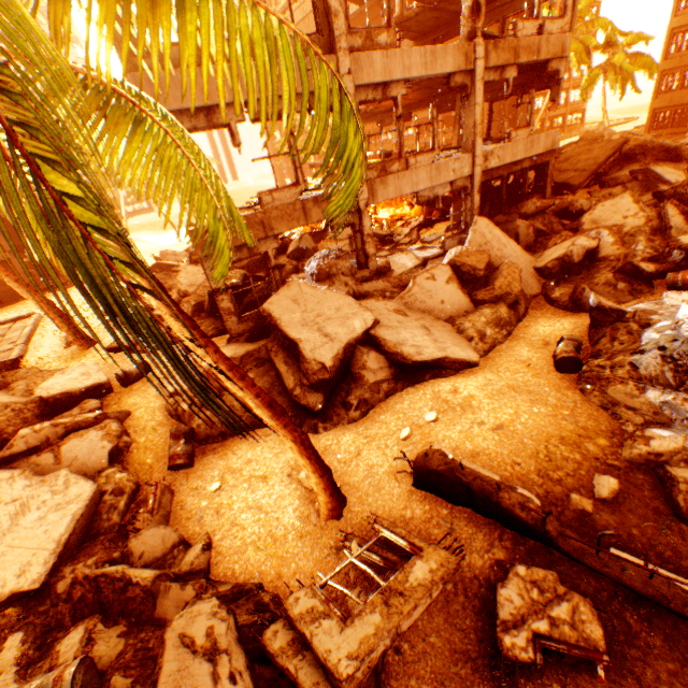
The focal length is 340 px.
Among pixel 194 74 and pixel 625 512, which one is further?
pixel 625 512

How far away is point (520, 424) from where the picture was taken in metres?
6.52

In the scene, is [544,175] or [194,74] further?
[544,175]

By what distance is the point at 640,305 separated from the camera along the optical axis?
803 cm

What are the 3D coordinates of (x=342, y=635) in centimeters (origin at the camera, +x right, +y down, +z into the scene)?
(-2, 314, 370)

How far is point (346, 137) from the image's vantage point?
9.41ft

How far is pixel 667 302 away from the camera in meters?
7.77

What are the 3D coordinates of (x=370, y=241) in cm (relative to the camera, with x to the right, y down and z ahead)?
(84, -327, 1095)

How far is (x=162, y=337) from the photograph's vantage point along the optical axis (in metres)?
1.22

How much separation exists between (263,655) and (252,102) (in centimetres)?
593

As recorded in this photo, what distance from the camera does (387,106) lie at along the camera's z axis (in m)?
20.1

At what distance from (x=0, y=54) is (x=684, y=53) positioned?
49379 millimetres

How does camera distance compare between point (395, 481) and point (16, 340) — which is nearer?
point (395, 481)

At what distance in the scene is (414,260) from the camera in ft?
40.5

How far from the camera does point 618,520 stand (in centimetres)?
505

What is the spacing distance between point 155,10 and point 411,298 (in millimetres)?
8381

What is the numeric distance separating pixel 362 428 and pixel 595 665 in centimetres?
464

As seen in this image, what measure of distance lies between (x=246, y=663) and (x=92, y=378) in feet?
29.4

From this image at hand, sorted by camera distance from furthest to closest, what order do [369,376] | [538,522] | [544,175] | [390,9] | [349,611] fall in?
1. [544,175]
2. [390,9]
3. [369,376]
4. [349,611]
5. [538,522]

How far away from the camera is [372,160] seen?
17.0 meters

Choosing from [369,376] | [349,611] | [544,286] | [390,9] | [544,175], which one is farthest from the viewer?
[544,175]

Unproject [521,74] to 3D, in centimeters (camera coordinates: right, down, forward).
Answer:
(758, -1148, 1466)

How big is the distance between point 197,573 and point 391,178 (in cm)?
1092
